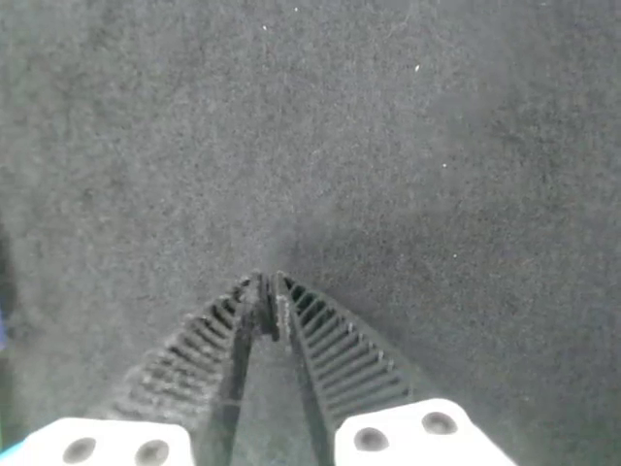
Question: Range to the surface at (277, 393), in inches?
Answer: 5.3 in

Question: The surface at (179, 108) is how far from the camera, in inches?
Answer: 5.2 in

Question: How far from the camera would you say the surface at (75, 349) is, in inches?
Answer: 5.2 in

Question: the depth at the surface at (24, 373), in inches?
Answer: 5.2 in

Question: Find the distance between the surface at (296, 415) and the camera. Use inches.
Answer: 5.3 in

